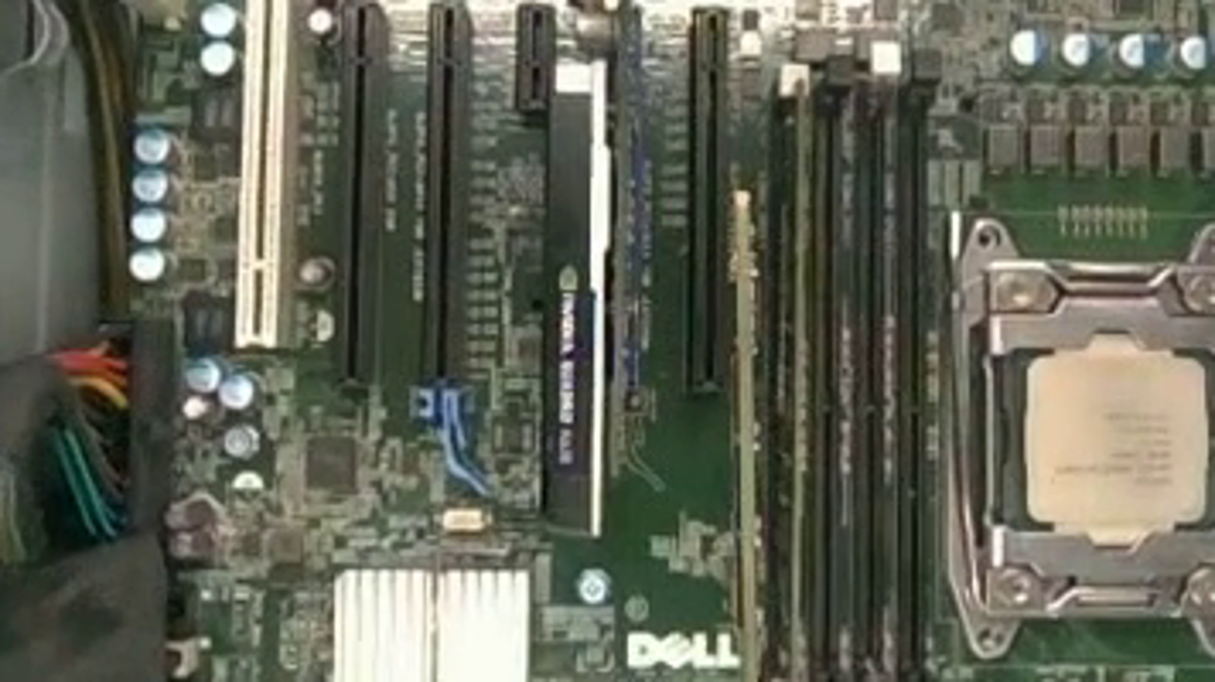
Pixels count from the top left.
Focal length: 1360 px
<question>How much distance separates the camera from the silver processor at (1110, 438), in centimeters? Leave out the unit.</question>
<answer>31.4</answer>
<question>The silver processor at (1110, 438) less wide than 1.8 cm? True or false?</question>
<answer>False</answer>
